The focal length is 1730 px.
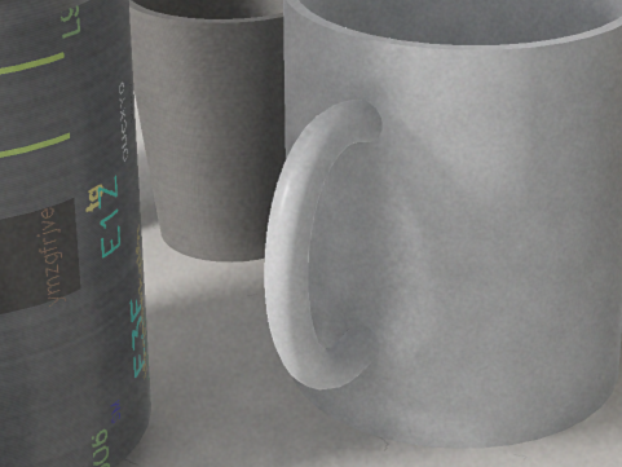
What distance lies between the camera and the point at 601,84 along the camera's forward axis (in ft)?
1.333

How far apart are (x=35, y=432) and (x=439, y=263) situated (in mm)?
103

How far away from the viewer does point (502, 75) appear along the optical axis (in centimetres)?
39.3

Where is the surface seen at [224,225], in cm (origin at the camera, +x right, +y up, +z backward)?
(-2.6, 0.2, -52.3)

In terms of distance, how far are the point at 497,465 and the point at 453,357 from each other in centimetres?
3.0

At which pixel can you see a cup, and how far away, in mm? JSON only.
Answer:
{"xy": [211, 96], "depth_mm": 498}

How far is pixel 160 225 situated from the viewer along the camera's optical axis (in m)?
0.541

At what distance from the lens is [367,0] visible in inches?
18.47

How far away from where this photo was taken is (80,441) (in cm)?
40.8

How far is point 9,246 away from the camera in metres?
0.376

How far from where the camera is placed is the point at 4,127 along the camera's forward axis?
0.364m

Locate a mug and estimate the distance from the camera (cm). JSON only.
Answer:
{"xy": [455, 185], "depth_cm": 40.5}

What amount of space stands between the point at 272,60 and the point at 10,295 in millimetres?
142

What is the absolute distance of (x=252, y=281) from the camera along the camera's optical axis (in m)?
0.519

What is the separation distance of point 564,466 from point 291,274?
3.61 inches

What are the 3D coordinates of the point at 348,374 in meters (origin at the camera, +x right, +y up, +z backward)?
(0.009, -0.034, -0.421)
